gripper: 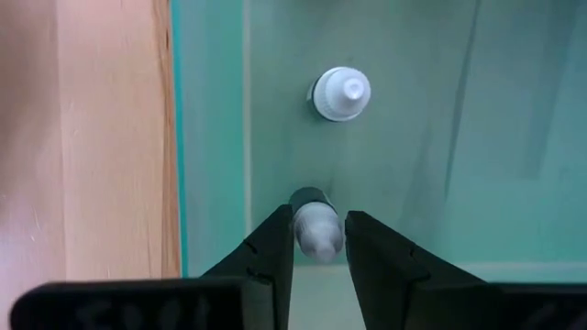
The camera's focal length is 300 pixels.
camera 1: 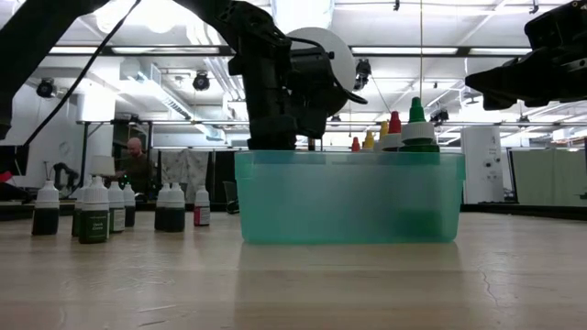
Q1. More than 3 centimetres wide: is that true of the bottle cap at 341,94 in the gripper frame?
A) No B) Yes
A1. A) No

